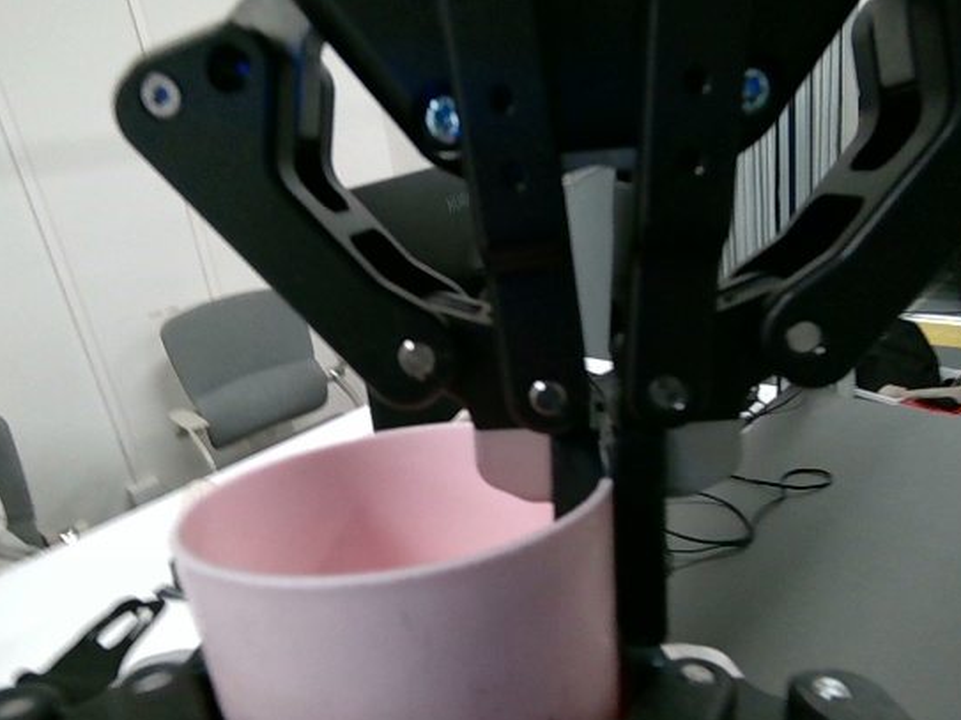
depth reading for the cup near (406, 646) ... 9.1 cm
